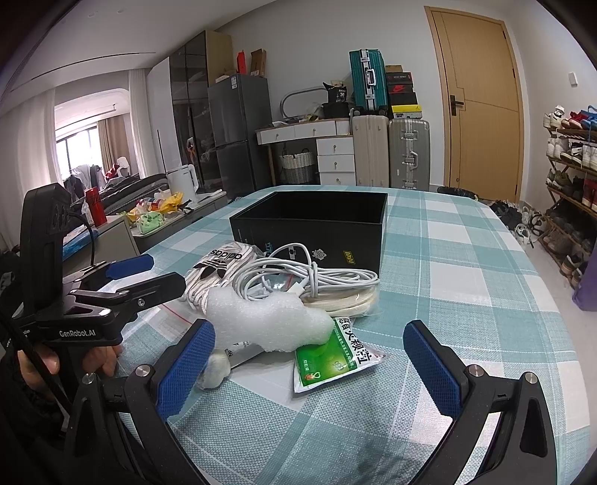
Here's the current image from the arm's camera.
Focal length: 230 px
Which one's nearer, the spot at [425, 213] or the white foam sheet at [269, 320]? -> I'd say the white foam sheet at [269, 320].
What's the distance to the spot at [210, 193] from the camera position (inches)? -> That's 49.1in.
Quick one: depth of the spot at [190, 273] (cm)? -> It's 21.3cm away.
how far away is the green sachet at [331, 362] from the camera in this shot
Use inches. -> 5.9in or so.
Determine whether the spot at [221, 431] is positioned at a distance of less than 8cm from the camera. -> nope
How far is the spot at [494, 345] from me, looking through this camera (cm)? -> I'd estimate 14.4cm.
